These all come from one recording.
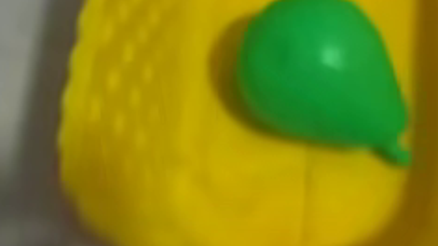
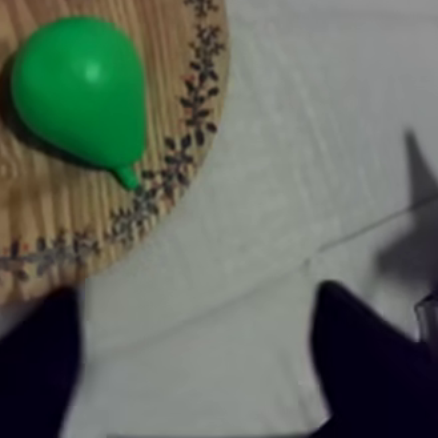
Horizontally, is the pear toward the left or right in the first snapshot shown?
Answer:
right
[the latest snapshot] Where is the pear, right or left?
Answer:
left
